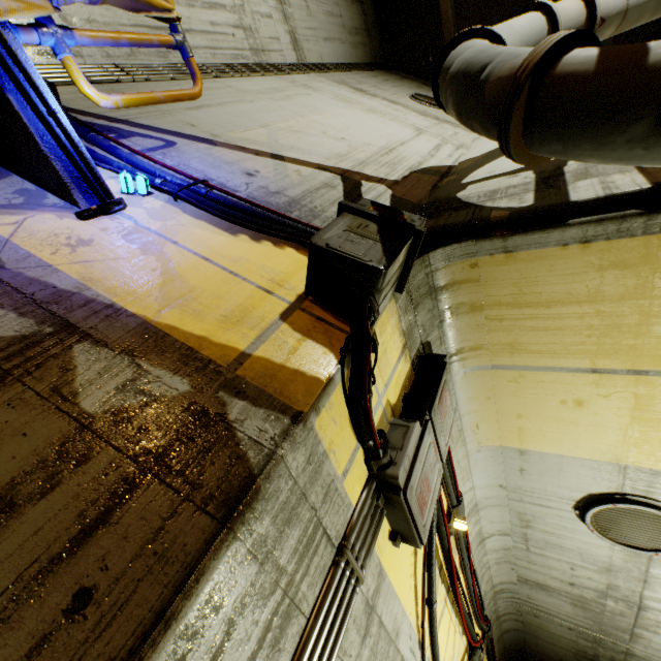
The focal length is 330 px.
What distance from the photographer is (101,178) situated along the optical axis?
1977 mm

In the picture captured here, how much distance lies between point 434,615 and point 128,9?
471 cm

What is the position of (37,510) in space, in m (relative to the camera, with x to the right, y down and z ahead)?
(-0.85, 0.52, 0.96)

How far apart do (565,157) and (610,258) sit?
725 millimetres

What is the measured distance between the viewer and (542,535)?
394cm

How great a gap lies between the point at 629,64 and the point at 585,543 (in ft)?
14.6

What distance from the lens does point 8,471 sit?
3.31 ft

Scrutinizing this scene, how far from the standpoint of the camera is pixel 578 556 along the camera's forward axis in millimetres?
3861

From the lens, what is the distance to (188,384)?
4.41 ft

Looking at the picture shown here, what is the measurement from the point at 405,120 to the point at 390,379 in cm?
553

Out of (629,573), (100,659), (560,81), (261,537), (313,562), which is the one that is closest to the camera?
(100,659)

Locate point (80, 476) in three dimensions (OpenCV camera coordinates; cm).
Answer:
(-79, 46, 104)

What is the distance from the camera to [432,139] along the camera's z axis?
5219mm

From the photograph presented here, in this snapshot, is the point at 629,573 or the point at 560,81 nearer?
the point at 560,81

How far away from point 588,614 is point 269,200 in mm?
6519

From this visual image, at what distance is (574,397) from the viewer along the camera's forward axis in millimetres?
2734

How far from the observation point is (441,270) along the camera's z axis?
2521mm

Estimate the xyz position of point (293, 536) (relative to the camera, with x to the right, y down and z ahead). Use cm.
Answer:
(-14, 79, 127)

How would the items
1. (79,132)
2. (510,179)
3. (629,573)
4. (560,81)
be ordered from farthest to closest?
(629,573) → (510,179) → (79,132) → (560,81)

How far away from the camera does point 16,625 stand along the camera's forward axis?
799mm

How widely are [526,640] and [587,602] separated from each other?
239 cm

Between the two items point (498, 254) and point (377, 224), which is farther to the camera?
point (498, 254)
